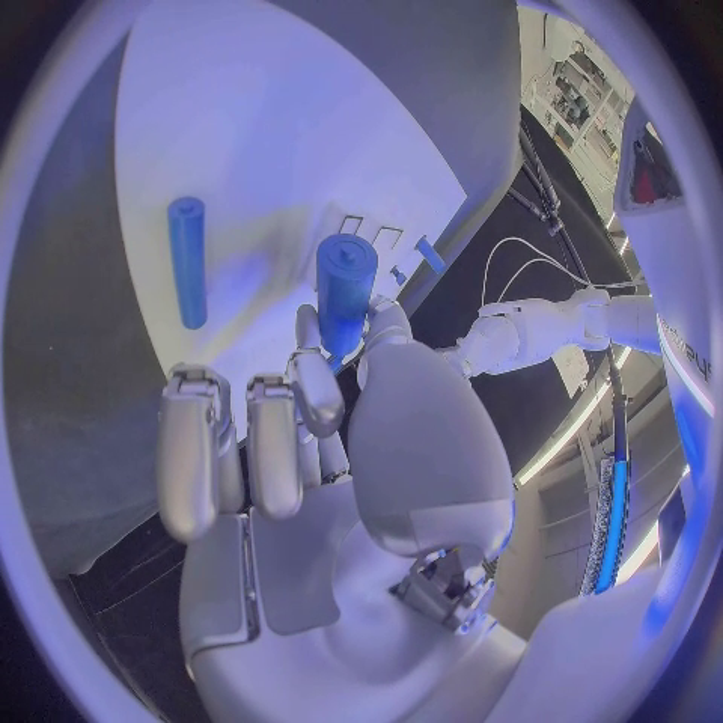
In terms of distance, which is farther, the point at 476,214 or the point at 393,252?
the point at 476,214

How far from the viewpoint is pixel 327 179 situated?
95 millimetres

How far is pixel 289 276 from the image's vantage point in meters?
0.132

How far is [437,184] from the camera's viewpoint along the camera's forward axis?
0.562ft

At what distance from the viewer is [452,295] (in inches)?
26.27

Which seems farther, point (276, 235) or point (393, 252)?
point (393, 252)

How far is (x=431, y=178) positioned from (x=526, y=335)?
0.302 metres

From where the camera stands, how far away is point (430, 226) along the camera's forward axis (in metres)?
0.237

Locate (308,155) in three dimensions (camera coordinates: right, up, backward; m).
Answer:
(-0.022, 0.079, -0.076)

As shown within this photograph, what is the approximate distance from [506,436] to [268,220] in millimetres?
1214

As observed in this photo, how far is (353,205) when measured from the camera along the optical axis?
0.122m

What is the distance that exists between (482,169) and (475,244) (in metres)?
0.430

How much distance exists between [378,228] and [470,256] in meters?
0.635

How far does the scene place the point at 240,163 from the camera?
5.9 centimetres

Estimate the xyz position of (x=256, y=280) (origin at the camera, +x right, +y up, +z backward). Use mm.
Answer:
(-60, 39, -112)

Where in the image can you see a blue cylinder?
(345,291)

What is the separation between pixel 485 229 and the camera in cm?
54.3

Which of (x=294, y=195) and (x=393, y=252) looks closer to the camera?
(x=294, y=195)

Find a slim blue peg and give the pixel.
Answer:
(186,256)
